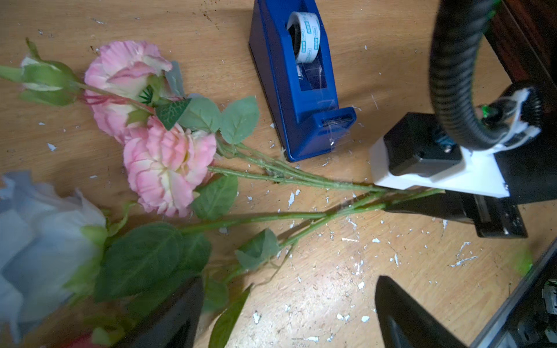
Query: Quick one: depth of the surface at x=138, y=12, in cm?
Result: Roughly 20.6 centimeters.
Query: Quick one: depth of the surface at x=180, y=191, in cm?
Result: Roughly 13.6 centimeters.
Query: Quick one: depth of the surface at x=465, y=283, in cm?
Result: Roughly 25.3 centimeters.
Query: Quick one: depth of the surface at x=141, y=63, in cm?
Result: Roughly 14.6 centimeters.
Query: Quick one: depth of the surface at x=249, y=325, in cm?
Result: Roughly 17.0 centimeters.
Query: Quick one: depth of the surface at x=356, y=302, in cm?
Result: Roughly 20.4 centimeters.
